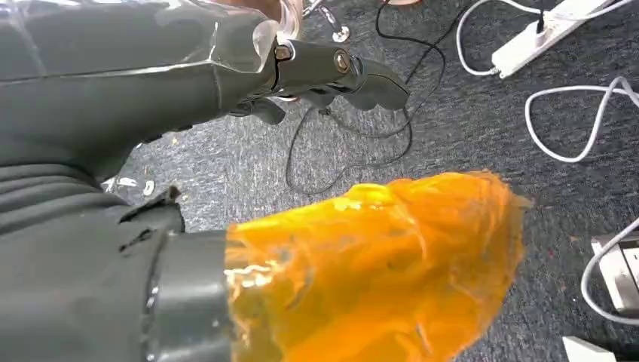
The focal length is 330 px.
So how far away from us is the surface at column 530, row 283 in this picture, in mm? ~505 millimeters
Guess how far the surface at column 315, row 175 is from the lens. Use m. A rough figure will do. ~0.74 meters
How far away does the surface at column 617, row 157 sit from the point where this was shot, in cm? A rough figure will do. ~51 centimeters
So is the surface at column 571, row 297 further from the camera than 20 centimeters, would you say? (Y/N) Y
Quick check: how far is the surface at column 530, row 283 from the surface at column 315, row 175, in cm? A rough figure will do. ~45 centimeters
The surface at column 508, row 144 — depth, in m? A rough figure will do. ~0.58 meters
